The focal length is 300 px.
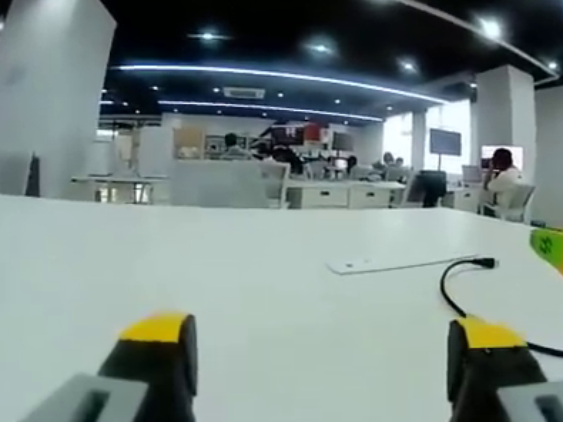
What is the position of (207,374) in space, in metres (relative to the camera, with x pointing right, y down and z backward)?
(-0.061, 0.129, -0.208)

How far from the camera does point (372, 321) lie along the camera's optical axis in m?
0.300

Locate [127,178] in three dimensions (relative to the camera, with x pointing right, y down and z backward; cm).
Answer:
(-123.0, -22.0, -216.4)

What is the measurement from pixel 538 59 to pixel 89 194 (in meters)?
6.275

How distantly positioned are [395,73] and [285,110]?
218.1 centimetres

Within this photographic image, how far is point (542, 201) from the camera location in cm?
391.8

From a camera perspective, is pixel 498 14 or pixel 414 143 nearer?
pixel 498 14

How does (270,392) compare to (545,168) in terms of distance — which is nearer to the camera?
(270,392)

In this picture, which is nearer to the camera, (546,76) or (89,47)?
(89,47)

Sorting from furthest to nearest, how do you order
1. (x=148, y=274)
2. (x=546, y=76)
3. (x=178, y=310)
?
1. (x=546, y=76)
2. (x=148, y=274)
3. (x=178, y=310)

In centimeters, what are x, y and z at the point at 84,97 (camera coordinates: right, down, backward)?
(-203.1, -105.1, -240.9)

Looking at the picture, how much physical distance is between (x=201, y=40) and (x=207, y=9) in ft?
2.900

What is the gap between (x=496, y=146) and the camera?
11.834 ft

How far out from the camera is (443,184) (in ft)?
7.690

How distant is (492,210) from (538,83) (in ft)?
10.433

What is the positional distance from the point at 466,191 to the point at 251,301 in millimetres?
3185

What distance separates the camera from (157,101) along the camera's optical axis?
16.847 feet

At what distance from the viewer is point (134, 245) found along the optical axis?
20.56 inches

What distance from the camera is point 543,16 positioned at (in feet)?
6.337

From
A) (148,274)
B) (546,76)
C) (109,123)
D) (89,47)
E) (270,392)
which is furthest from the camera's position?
(109,123)

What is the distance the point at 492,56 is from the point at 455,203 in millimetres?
2807

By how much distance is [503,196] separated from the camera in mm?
2635

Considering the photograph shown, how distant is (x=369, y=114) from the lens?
18.341 ft
